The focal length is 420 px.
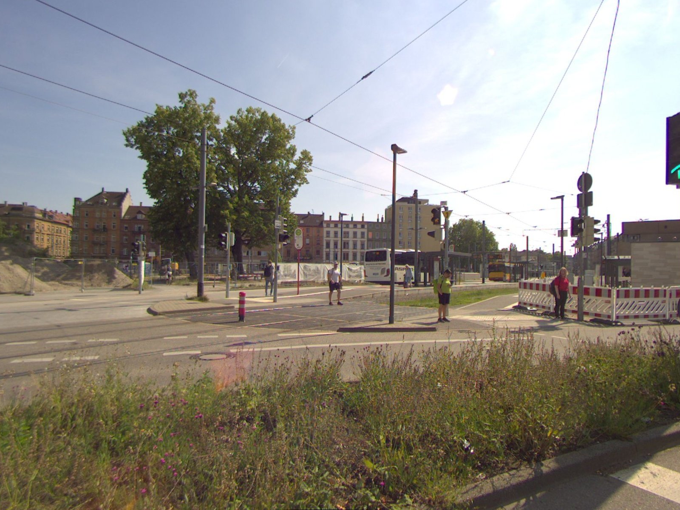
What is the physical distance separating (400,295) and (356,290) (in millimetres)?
2403

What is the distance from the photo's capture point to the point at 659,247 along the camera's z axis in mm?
20319

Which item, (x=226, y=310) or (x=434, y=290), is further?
(x=226, y=310)

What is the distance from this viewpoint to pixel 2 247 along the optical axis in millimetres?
34949

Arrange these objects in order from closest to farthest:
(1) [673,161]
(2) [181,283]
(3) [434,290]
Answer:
(1) [673,161] → (3) [434,290] → (2) [181,283]

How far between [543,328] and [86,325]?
11.3 m

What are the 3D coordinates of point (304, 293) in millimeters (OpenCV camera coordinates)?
(-1837, 1911, 21395)

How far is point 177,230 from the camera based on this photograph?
46.5 meters

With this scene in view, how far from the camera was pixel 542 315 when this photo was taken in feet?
44.3

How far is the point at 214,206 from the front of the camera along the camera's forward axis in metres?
46.5

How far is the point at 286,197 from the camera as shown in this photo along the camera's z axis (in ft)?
175

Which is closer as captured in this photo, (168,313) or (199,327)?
(199,327)

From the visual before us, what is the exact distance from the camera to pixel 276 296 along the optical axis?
63.5 ft

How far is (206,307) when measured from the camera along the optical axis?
14.5 metres

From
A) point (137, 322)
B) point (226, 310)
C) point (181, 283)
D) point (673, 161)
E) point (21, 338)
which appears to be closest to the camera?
point (673, 161)

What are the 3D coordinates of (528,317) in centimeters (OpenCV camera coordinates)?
(578, 184, 1303)

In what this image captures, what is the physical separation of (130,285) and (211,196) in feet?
64.4

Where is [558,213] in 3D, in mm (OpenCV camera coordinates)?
(9832, -1773, 19222)

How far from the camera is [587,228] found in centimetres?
1333

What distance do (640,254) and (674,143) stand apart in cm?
1855

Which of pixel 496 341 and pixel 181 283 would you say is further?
pixel 181 283

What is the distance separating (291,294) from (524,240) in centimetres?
5713

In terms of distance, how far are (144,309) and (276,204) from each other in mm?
40308
